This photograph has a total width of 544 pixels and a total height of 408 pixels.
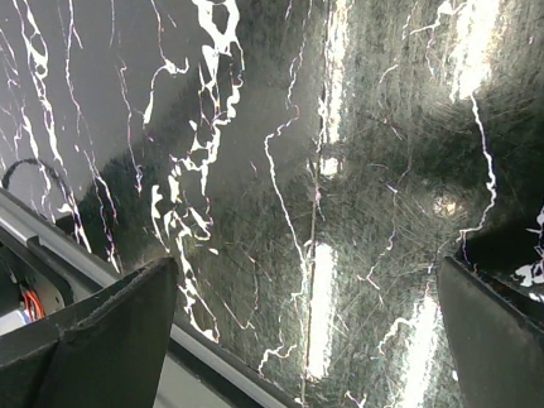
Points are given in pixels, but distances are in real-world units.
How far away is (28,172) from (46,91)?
96 millimetres

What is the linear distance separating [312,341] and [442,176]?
104 mm

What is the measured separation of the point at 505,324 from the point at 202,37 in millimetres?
148

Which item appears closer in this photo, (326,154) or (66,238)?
(326,154)

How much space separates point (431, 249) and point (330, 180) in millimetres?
42

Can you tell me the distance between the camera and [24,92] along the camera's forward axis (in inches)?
12.80

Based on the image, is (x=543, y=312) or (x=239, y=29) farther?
(x=239, y=29)

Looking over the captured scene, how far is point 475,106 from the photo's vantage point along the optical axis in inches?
4.95

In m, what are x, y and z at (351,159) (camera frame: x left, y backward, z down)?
(-0.026, -0.161, -0.014)

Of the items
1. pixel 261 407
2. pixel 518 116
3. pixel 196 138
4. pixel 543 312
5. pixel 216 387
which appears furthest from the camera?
pixel 216 387

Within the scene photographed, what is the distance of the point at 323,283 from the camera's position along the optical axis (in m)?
0.19

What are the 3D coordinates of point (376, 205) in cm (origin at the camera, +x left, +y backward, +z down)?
(-3.5, -16.1, 0.0)

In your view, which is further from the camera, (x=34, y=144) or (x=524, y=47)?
(x=34, y=144)

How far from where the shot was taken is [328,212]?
177 mm

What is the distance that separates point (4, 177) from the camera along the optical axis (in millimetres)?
420

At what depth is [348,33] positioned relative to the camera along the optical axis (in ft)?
0.47

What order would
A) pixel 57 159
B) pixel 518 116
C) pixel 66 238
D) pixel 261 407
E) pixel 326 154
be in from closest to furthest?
pixel 518 116
pixel 326 154
pixel 261 407
pixel 57 159
pixel 66 238

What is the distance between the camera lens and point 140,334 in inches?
4.72

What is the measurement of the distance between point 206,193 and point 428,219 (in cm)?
11.0

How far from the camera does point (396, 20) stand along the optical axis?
0.435 ft

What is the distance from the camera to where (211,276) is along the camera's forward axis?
0.821 ft

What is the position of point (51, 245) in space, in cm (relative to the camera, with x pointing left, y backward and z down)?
(17.6, -41.0, 3.3)

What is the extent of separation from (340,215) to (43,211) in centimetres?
28.9
